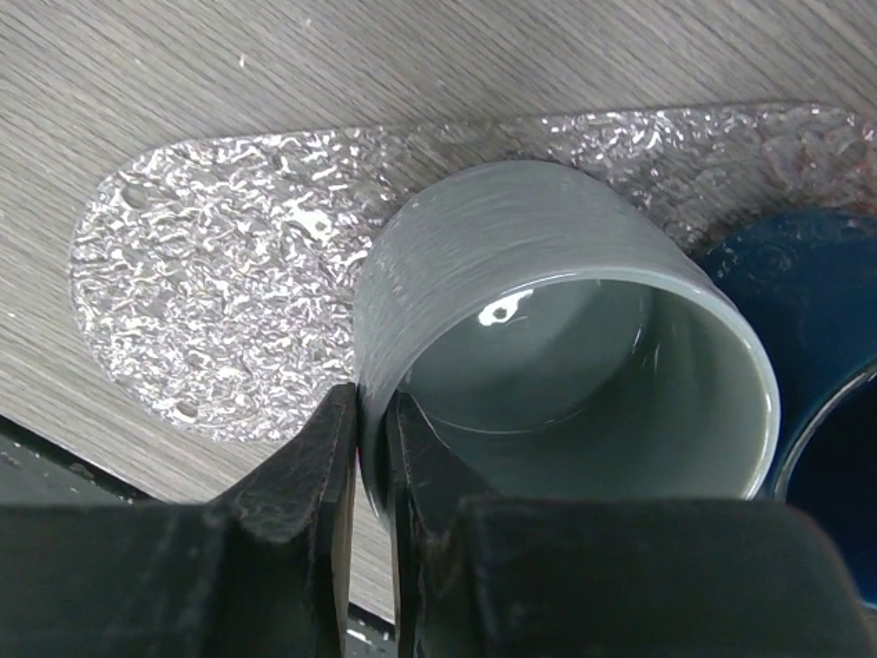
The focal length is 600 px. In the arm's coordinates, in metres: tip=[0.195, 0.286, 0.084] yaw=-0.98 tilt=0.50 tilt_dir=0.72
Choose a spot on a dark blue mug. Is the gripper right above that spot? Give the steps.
Dark blue mug: at (841, 282)
Going straight down, the gripper lands at: (387, 306)
Offset right in the picture ≈ 0.115 m
Offset up in the picture ≈ 0.030 m
Picture right, in the arm's axes = (cos(yaw), sin(yaw)) = (cos(-0.98), sin(-0.98)) = (0.557, -0.830)
Picture up, in the arm's axes = (-sin(yaw), cos(yaw)) = (0.830, 0.557)
Move = offset right × picture right + offset up × picture up = 0.115 × (0.557, -0.830) + 0.030 × (0.830, 0.557) = (0.089, -0.079) m
Goal = tip + move = (0.195, 0.286) + (0.089, -0.079) = (0.284, 0.207) m
Distance to move = √(0.089² + (-0.079)²) = 0.119 m
Lined up (within 0.02 m)? 0.119 ≥ 0.02, so no
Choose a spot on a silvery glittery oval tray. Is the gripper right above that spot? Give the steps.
Silvery glittery oval tray: at (230, 224)
Going straight down, the gripper lands at: (387, 306)
Offset right in the picture ≈ -0.054 m
Offset up in the picture ≈ 0.029 m
Picture right, in the arm's axes = (cos(yaw), sin(yaw)) = (cos(-0.98), sin(-0.98)) = (0.557, -0.830)
Picture up, in the arm's axes = (-sin(yaw), cos(yaw)) = (0.830, 0.557)
Move = offset right × picture right + offset up × picture up = -0.054 × (0.557, -0.830) + 0.029 × (0.830, 0.557) = (-0.006, 0.061) m
Goal = tip + move = (0.195, 0.286) + (-0.006, 0.061) = (0.189, 0.347) m
Distance to move = √((-0.006)² + 0.061²) = 0.061 m
Lined up (within 0.02 m)? 0.061 ≥ 0.02, so no
